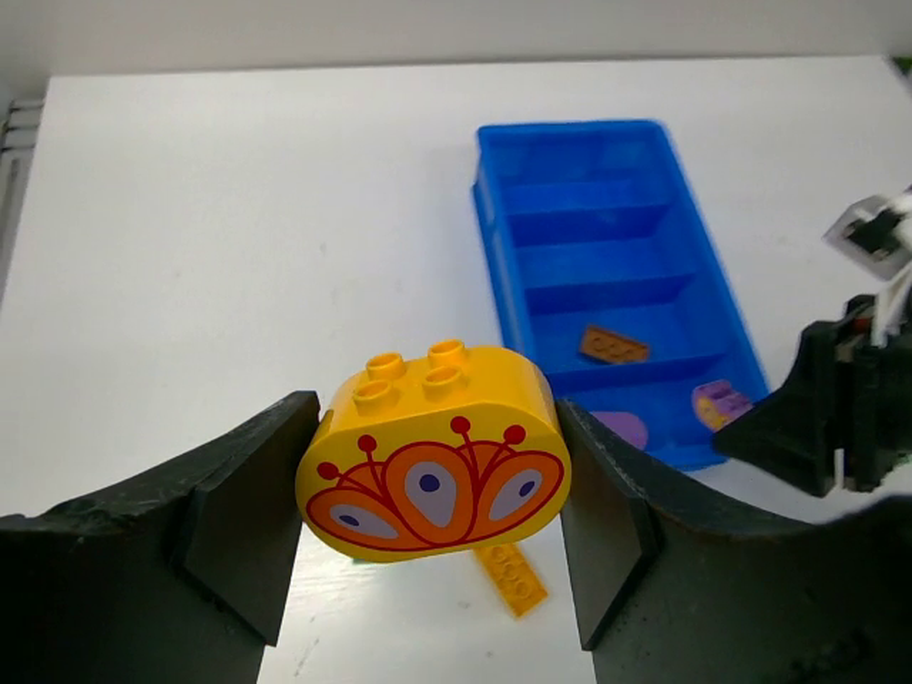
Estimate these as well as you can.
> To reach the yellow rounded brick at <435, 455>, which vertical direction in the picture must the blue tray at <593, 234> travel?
Down.
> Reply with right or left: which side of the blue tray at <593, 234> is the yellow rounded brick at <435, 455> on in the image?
Left.
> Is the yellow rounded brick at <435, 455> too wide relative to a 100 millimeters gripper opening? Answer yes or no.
No.
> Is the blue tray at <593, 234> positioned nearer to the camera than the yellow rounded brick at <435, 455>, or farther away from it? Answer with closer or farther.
Farther.
